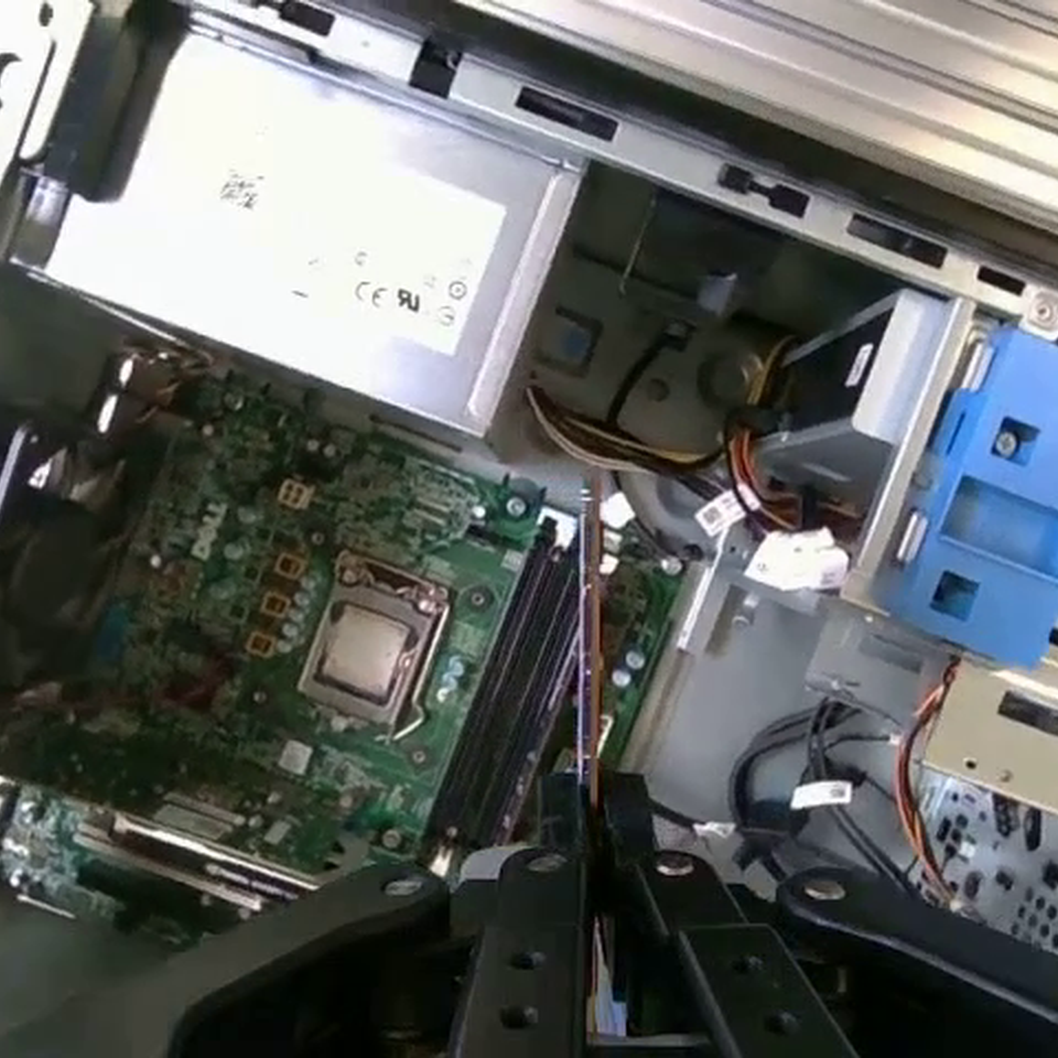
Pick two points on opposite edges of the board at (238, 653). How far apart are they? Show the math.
True size ≈ 17.4 cm
Endpoints: (174, 828), (324, 422)
Size in the image = √((324 − 174)² + (828 − 422)²) = 433 px
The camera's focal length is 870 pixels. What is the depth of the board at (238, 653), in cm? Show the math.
Distance from the camera = focal length × true size / size in the image = 870 × 17.4 / 433 = 35.0 cm
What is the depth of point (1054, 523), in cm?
23.1
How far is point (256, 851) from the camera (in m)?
0.320
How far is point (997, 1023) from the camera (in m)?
0.086
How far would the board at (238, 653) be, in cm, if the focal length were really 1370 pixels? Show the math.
Distance from the camera = focal length × true size / size in the image = 1370 × 17.4 / 433 = 55.1 cm
